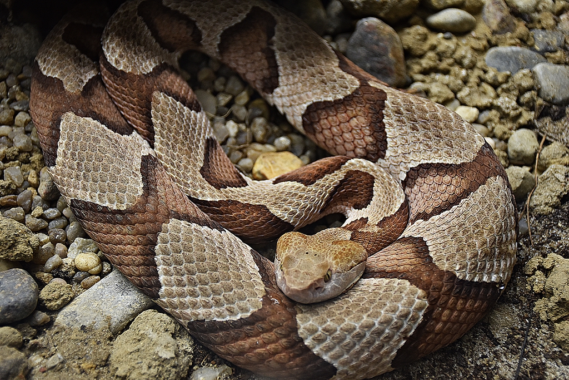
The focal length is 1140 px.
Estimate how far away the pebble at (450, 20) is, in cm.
64.6
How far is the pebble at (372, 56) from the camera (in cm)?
54.2
